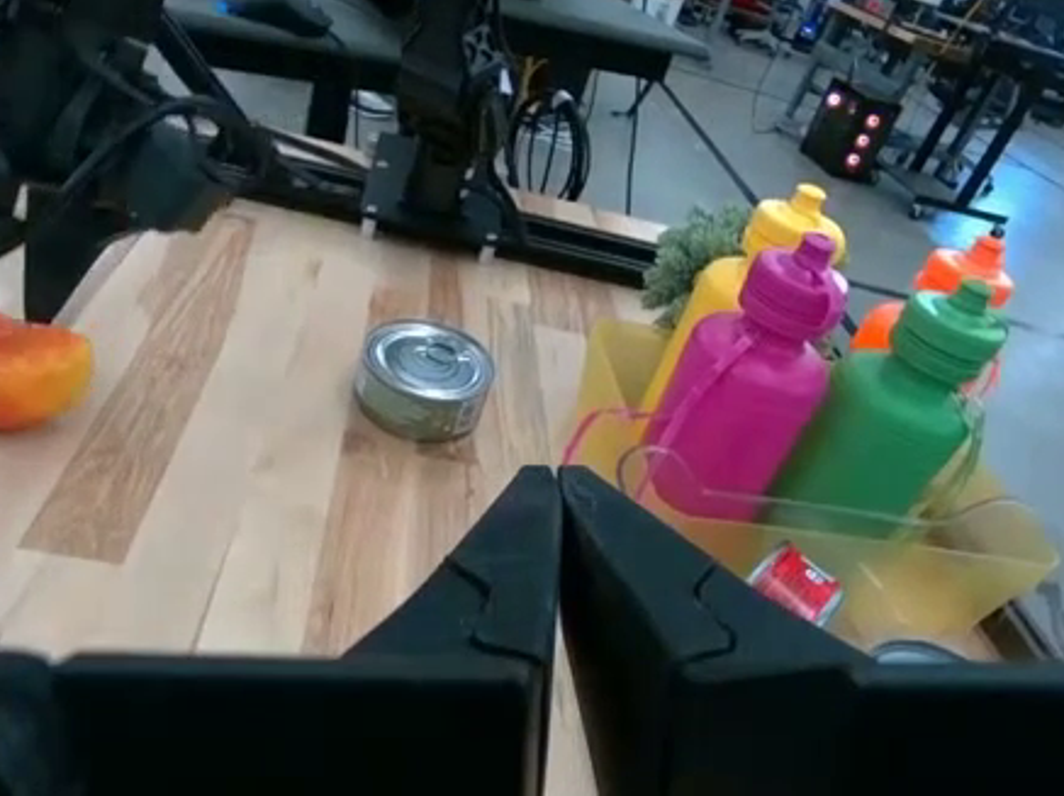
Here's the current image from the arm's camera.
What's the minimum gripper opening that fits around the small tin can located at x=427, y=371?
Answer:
I'd estimate 7.7 centimetres.
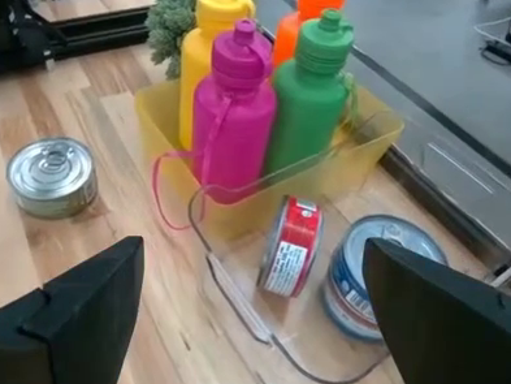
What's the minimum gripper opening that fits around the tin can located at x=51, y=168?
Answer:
I'd estimate 8.0 centimetres.
